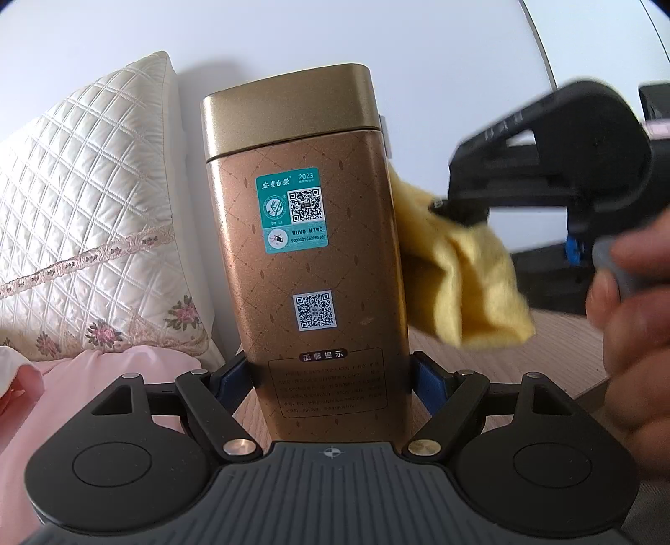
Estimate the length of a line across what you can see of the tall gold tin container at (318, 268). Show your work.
Real span ≈ 6.2 cm
Opposite edges: (226, 271), (399, 250)
Span in pixels = sqrt((399 - 226)^2 + (271 - 250)^2) = 174 px
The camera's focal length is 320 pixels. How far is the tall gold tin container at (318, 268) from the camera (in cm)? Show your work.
Depth = focal length * real span / span in pixels = 320 * 6.2 / 174 = 11.4 cm
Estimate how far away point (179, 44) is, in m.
0.46
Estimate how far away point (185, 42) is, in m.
0.47
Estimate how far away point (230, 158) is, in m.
0.10
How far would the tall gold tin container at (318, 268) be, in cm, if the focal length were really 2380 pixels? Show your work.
Depth = focal length * real span / span in pixels = 2380 * 6.2 / 174 = 84.8 cm
